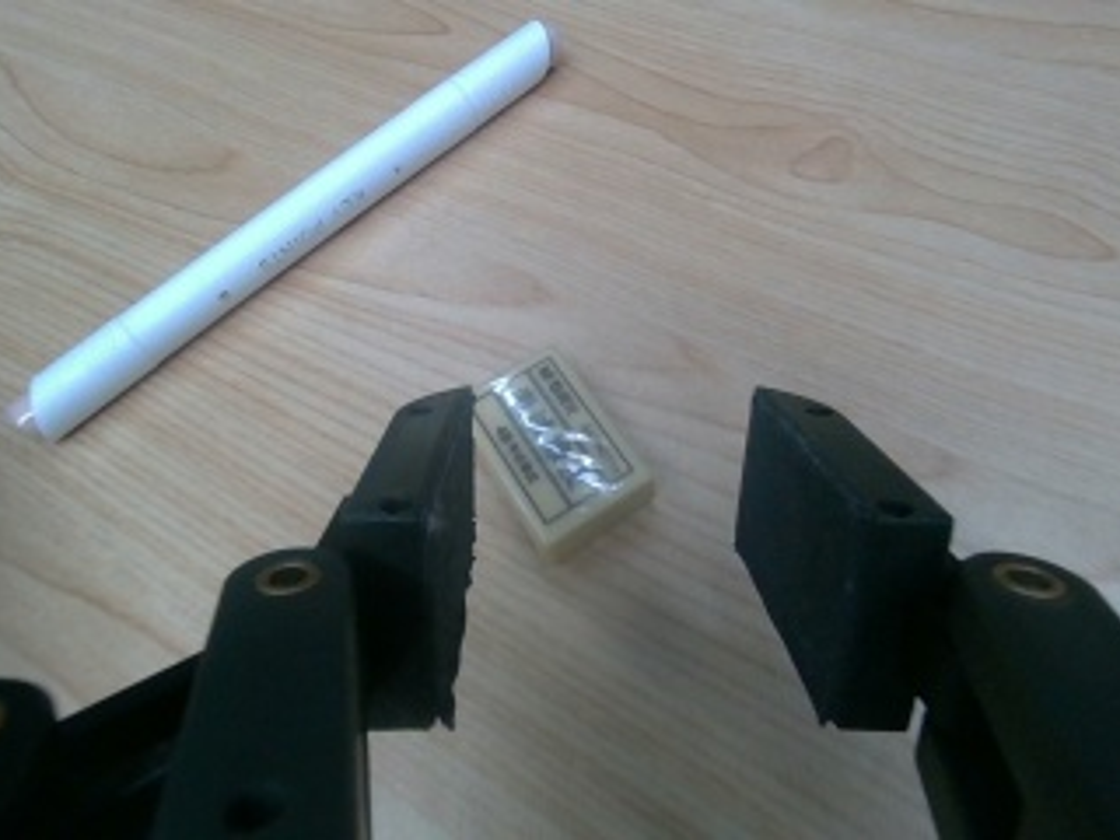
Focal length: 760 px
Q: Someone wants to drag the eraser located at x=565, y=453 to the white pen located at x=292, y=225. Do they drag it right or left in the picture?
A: Left
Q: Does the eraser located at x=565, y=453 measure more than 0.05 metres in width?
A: Nope
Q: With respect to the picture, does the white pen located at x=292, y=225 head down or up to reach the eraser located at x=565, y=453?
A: Down
